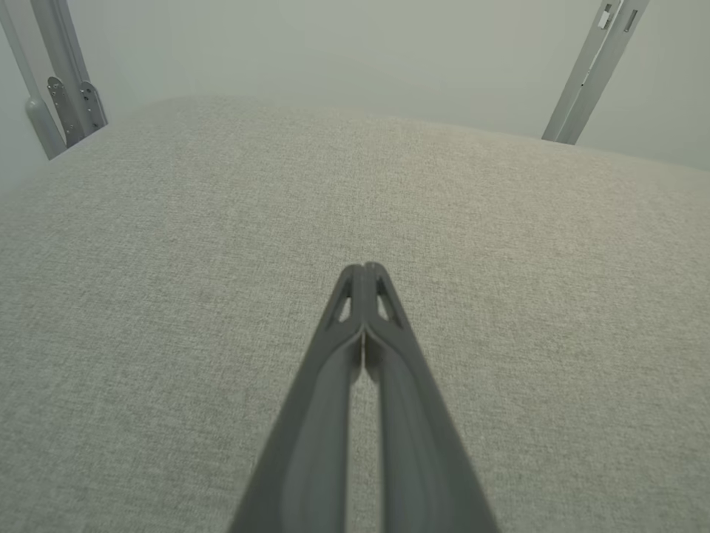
Depth reading at the surface at (x=81, y=105)? Roughly is fine.
About 76 cm

need distance the surface at (x=521, y=245) to the surface at (x=620, y=376)
Roughly is fine.
About 10 cm

Tell me the distance from the camera to the surface at (x=495, y=279). Roughly is fine.
About 23 cm

How far back is the surface at (x=521, y=245) relative to the surface at (x=504, y=395), as seen by the camera? Roughly is fine.
About 7 cm

Compare the depth of the surface at (x=620, y=376) and the surface at (x=536, y=218); which is closer to the camera?
The surface at (x=620, y=376)

Calculate the distance from the surface at (x=495, y=279) to the surface at (x=536, y=218). Roughly is fine.
About 8 cm

What's the length of the vector from the surface at (x=81, y=105) to the surface at (x=504, y=395)? Roughly is fine.
About 98 cm

